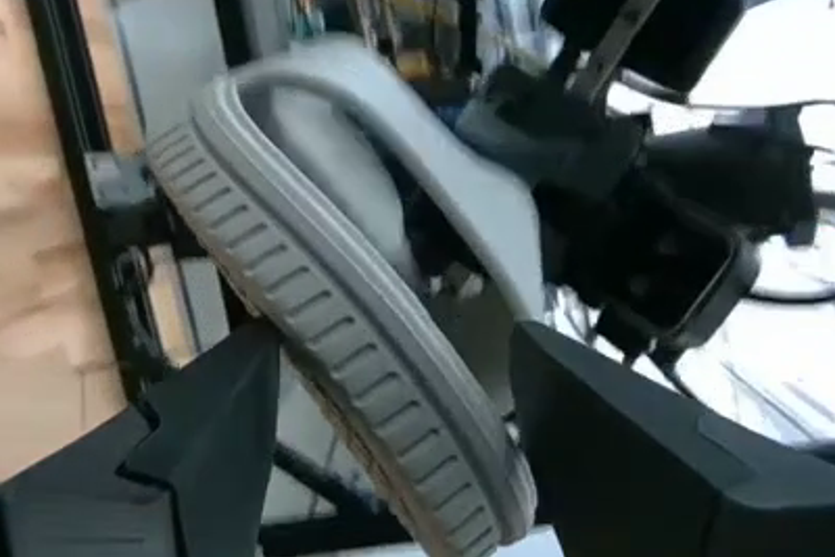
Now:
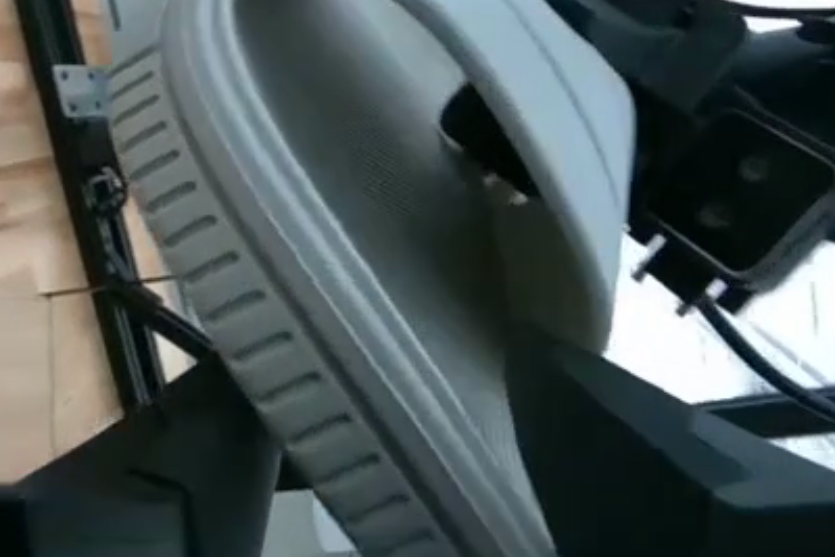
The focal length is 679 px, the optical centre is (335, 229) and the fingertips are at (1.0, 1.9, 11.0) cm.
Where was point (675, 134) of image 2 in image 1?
[595, 221]
